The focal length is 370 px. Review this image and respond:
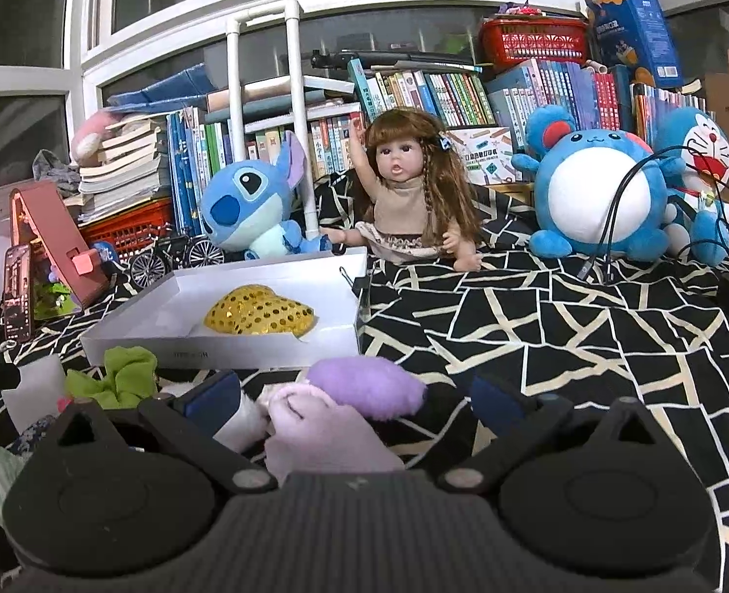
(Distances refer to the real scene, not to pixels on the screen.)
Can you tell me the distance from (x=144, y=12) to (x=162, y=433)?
45.63 inches

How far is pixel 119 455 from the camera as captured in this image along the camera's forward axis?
5.9 centimetres

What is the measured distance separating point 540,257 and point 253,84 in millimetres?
554

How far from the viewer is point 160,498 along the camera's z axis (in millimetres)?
50

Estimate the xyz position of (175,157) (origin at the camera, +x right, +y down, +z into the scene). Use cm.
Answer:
(-33.5, -24.5, 55.2)

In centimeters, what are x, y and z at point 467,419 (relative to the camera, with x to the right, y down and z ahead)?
(6.5, 7.8, 21.6)

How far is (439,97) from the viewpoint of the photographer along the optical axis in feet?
1.909

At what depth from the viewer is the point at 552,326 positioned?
0.991ft

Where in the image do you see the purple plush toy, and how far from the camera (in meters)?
[363, 387], 0.204 meters

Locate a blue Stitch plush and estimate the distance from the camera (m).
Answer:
(250,203), 0.468 m

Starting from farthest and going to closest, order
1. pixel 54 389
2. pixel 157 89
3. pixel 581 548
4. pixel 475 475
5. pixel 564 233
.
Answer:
pixel 157 89
pixel 564 233
pixel 54 389
pixel 475 475
pixel 581 548

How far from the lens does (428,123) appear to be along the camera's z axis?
1.487 feet

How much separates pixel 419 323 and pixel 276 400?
189 mm

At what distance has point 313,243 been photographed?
497 mm

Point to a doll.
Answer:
(407, 194)

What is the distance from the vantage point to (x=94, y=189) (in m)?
0.533

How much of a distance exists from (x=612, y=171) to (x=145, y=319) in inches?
25.22

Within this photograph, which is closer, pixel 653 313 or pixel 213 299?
pixel 653 313

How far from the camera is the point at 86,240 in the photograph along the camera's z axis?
57.7 centimetres

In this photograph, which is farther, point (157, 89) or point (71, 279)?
point (157, 89)
